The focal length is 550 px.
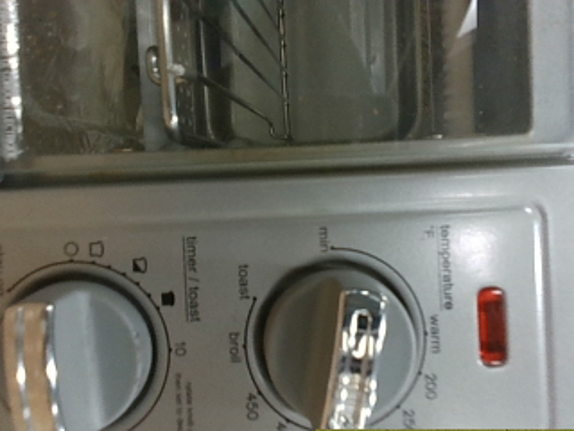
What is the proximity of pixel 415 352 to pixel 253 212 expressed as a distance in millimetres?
50

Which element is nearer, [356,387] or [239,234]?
[356,387]

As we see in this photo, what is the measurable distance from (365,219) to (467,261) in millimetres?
27

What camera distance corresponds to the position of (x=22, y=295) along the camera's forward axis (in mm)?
130

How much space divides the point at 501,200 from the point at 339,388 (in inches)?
2.46

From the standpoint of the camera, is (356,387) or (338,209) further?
(338,209)

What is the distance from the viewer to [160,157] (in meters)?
0.134

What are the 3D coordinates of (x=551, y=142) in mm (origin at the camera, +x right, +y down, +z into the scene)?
(66, -18, 143)

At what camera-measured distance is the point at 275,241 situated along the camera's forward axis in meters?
0.130

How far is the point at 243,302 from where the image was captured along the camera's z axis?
13.0cm

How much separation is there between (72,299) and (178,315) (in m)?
0.024

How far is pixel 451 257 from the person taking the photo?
13.4cm

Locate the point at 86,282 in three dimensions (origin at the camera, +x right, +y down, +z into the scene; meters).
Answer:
(-0.048, 0.016, 0.128)

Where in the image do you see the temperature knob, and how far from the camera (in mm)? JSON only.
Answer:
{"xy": [350, 345], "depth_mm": 109}

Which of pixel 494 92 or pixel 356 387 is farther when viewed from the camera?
pixel 494 92

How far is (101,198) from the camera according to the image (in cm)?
13.0

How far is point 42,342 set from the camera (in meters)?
0.111

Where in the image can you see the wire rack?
[252,72]

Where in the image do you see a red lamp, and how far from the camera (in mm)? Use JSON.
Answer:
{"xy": [488, 334], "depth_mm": 135}

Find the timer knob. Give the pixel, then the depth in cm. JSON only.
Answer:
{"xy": [67, 354], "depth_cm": 11.6}

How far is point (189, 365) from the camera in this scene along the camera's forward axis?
130 mm
